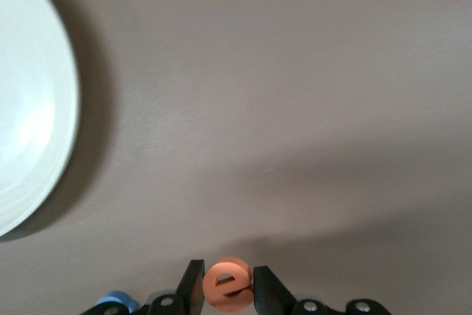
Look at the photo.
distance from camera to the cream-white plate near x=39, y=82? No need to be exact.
8 inches
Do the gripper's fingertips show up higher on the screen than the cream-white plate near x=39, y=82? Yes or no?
No
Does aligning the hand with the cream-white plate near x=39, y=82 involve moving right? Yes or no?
No
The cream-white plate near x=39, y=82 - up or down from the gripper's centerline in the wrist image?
Up
